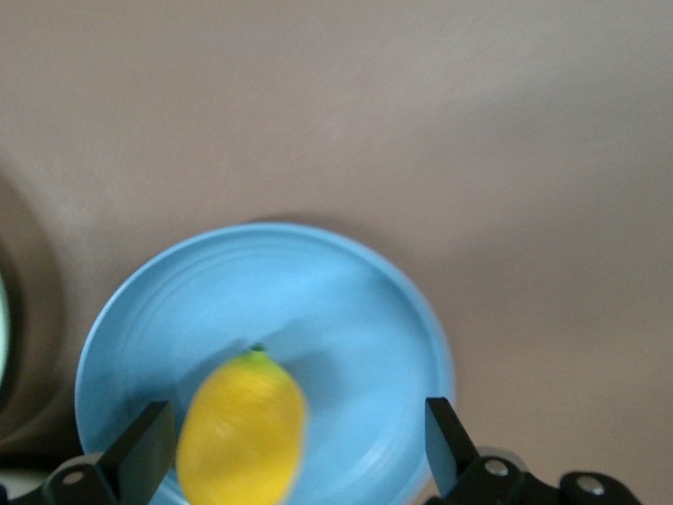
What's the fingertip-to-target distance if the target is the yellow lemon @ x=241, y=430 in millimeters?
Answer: 52
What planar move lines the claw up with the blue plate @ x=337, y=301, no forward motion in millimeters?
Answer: right by 16, up by 23
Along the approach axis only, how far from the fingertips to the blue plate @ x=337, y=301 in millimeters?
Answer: 72
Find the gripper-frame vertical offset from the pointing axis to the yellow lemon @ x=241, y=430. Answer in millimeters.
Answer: down by 29
